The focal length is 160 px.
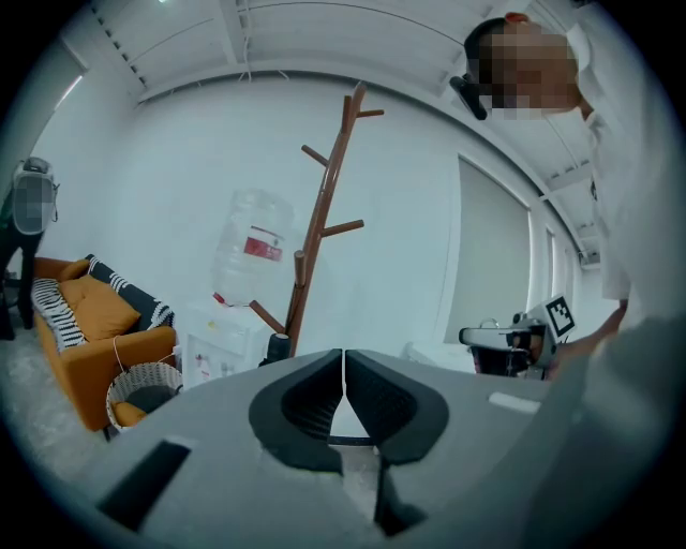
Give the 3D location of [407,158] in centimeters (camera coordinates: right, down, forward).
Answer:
(44.3, -79.4, 94.4)

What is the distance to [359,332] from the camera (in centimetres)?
82.0

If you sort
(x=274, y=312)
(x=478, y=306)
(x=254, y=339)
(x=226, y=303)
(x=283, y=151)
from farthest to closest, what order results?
(x=478, y=306), (x=283, y=151), (x=274, y=312), (x=226, y=303), (x=254, y=339)

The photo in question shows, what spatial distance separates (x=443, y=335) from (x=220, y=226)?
4.853 ft

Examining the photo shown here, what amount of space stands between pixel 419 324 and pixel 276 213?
92.7cm

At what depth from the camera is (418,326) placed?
2.838 feet

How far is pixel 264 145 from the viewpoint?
0.84 meters

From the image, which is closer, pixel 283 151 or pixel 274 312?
pixel 274 312

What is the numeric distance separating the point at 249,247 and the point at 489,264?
162.2cm

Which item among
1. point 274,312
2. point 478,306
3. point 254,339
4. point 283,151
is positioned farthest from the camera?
point 478,306

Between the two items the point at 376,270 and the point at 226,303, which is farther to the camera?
the point at 376,270

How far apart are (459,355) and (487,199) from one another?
4.559 ft

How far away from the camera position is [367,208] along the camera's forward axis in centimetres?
87.3

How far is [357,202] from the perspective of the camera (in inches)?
34.23

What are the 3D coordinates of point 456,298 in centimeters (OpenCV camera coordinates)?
(76.9, 18.0, 97.4)

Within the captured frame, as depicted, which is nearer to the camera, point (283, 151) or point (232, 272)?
point (232, 272)

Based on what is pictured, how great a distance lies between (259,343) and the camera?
20.27 inches

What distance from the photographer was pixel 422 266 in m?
0.89

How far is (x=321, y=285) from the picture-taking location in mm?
813

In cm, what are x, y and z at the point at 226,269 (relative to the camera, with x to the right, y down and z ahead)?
(-41.6, -1.0, 50.2)

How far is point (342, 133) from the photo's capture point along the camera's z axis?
1.116 ft

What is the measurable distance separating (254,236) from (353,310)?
0.57 meters

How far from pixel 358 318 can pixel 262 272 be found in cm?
51.9
